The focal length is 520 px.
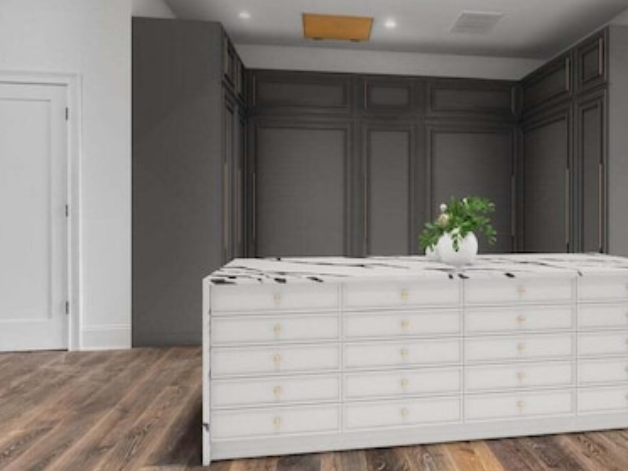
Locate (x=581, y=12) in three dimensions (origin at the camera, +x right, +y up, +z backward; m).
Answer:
(2.65, 2.22, -4.67)

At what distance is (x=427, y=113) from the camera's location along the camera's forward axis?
5.71 m

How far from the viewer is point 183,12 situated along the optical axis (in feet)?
17.6

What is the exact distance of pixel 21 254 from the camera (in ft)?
14.5

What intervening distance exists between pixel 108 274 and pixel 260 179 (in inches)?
78.3

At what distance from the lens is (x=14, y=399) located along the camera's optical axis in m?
3.37

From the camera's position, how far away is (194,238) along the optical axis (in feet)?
14.4

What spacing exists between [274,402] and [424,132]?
4101 millimetres

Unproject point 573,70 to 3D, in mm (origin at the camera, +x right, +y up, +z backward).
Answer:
(2401, 1536, -4411)

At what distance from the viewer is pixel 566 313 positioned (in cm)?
237

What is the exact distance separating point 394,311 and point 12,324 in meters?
3.38

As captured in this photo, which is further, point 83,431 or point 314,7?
point 314,7

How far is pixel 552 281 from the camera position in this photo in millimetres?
2365

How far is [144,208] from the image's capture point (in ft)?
14.4

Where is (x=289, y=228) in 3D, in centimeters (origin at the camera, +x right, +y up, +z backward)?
(-23, 9, -586)

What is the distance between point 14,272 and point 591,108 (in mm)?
4853

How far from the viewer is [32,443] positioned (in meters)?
2.74

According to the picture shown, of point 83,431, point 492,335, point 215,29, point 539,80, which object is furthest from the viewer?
point 539,80

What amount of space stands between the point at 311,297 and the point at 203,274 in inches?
88.2

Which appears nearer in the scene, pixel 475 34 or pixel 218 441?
pixel 218 441

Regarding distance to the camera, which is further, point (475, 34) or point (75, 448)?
point (475, 34)

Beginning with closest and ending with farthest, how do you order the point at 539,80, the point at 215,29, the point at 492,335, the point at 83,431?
the point at 492,335 < the point at 83,431 < the point at 215,29 < the point at 539,80

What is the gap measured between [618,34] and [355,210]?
3.12 metres
